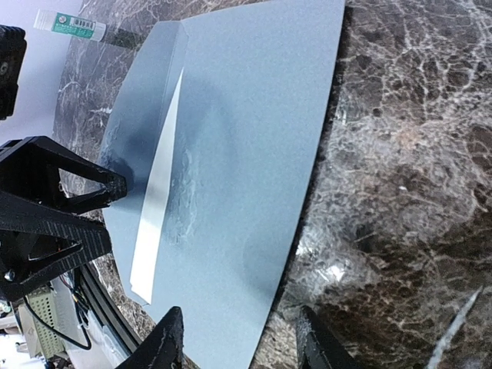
Which half of the picture (right or left) would you mask so that the thin white strip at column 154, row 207 stays visible?
right
If I rotate the picture 270 degrees clockwise, is the gripper below or above the thin white strip?
above
